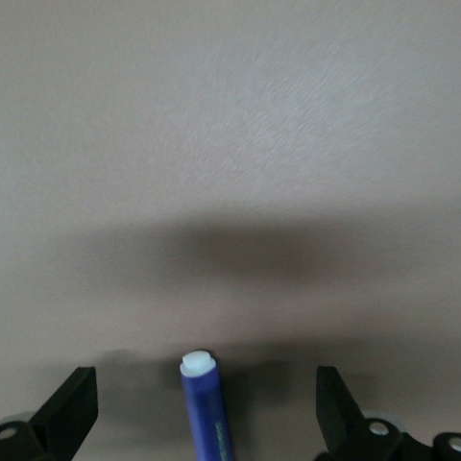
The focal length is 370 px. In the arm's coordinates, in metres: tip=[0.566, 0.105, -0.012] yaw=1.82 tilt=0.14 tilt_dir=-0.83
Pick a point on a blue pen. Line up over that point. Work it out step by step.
Blue pen: pixel (199, 367)
Going straight down, the gripper lands at: (207, 375)
Error right in the picture ≈ 0.000 m
Error up in the picture ≈ 0.011 m
Picture right, in the arm's axes = (cos(yaw), sin(yaw)) = (cos(1.82), sin(1.82)) = (-0.247, 0.969)
Picture up, in the arm's axes = (-sin(yaw), cos(yaw)) = (-0.969, -0.247)
Move = error right * picture right + error up * picture up = 0.000 * (-0.247, 0.969) + 0.011 * (-0.969, -0.247) = (-0.011, -0.003) m
Goal = tip + move = (0.566, 0.105) + (-0.011, -0.003) = (0.555, 0.102) m
Distance to move = sqrt((-0.011)^2 + (-0.003)^2) = 0.011 m
Already lined up (within 0.02 m)? 0.011 < 0.02, so yes
